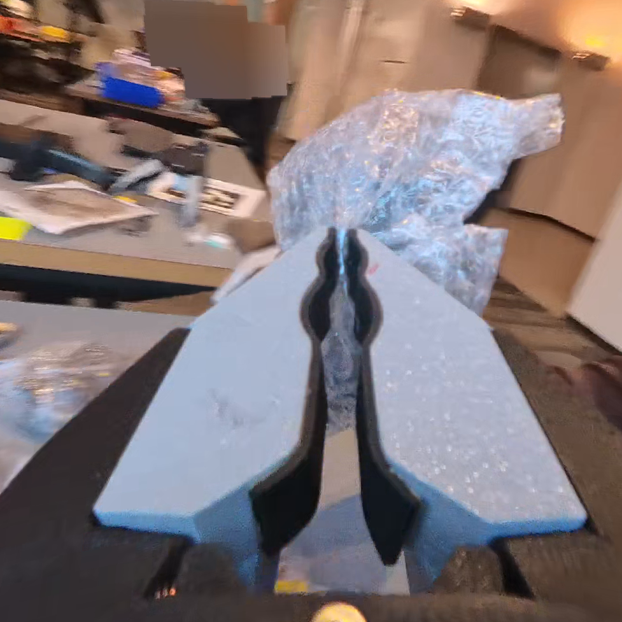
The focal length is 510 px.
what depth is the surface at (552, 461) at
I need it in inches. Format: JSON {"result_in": 2.8}
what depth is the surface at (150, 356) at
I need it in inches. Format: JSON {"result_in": 3.6}
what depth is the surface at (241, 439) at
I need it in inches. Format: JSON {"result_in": 3.0}
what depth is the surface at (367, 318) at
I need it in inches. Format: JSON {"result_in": 4.1}
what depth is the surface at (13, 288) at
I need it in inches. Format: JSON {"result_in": 29.0}
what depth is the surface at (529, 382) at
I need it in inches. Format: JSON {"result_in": 3.2}
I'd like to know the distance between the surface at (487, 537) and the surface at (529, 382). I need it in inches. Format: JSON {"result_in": 1.1}
